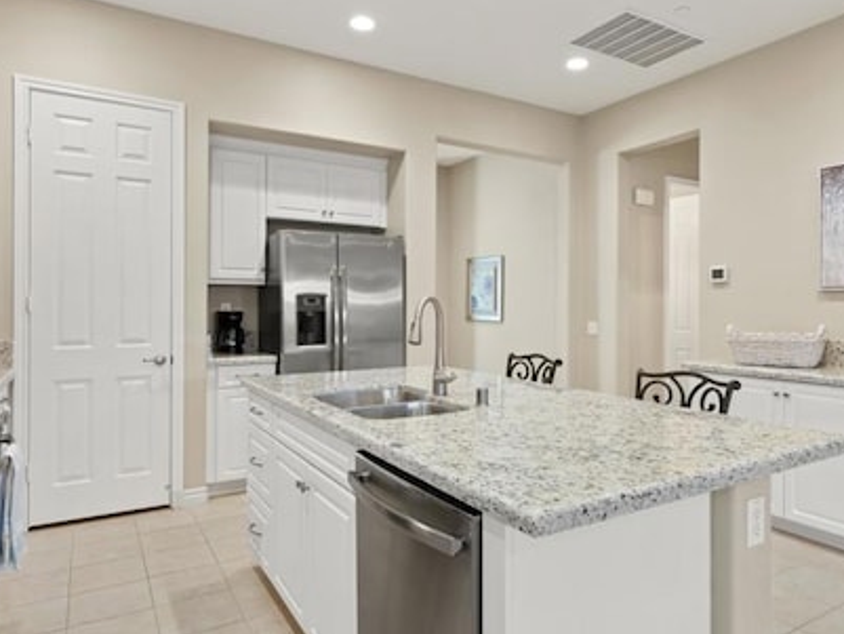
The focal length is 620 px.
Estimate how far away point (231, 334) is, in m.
4.37
